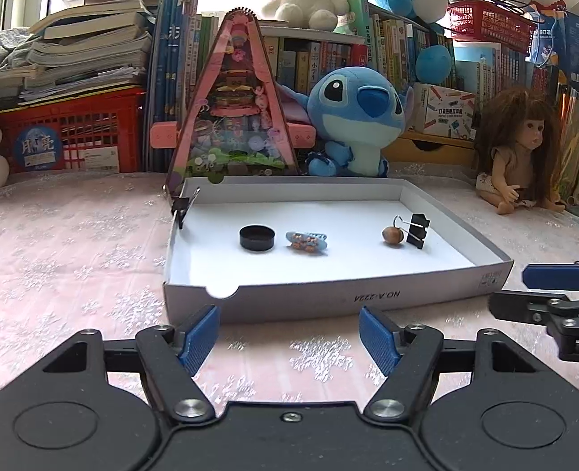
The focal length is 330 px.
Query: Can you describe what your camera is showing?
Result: A shallow white tray holding a few small objects sits on a patterned pink and white tablecloth, with a blue plush toy, a doll and rows of books behind it, and my gripper in the foreground.
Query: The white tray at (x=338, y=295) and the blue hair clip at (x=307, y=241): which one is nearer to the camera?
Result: white tray
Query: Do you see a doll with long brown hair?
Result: Yes, on the right.
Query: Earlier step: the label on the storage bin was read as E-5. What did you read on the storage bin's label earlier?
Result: It read E-5.
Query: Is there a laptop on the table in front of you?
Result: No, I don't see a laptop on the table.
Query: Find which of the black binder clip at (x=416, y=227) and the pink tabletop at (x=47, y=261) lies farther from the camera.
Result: black binder clip
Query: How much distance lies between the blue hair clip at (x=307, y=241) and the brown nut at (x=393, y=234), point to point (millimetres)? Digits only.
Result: 96
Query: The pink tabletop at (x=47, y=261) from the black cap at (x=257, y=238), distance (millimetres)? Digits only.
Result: 208
